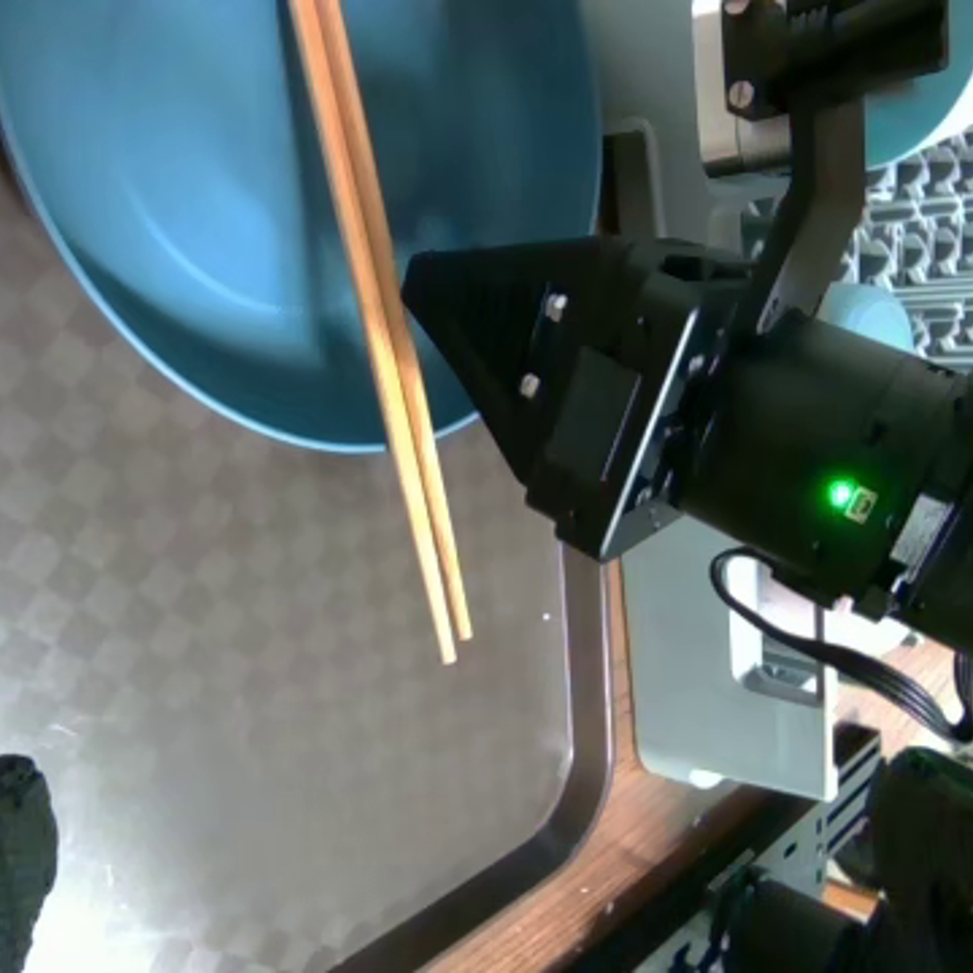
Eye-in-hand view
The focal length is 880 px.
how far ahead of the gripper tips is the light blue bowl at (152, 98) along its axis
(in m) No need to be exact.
0.21

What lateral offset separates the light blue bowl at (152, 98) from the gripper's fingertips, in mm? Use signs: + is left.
87

